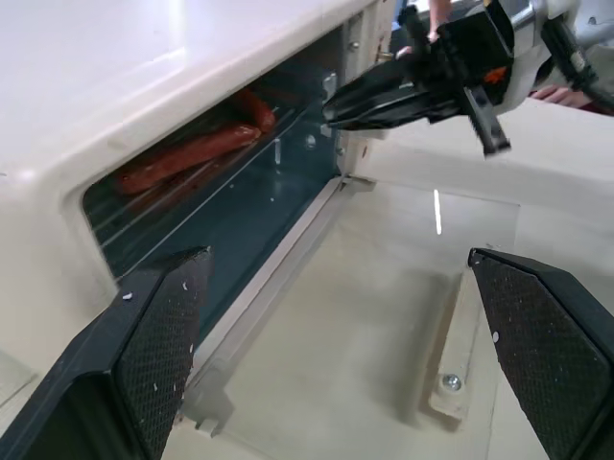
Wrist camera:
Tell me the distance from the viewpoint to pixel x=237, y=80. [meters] About 0.152 meters.
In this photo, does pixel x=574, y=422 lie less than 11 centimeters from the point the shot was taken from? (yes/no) Yes.
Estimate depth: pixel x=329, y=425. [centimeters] About 22.3 centimeters.
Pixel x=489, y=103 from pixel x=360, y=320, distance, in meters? About 0.165 meters.
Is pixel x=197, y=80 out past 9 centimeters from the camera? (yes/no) Yes.
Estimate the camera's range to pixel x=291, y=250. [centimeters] About 31.0 centimeters.
